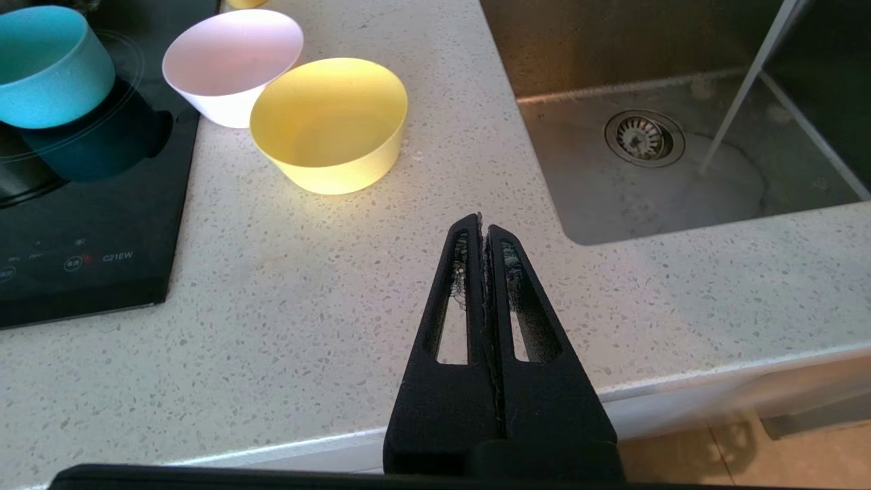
The width across the drain @ (642, 133) works out to 11.4 cm.
